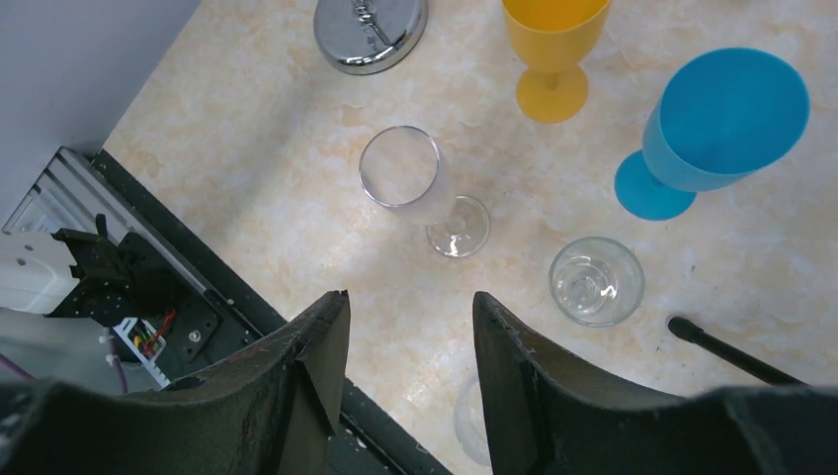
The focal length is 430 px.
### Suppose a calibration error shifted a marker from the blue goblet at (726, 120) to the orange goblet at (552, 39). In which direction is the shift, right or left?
left

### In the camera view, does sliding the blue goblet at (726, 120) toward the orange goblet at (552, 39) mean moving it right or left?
left

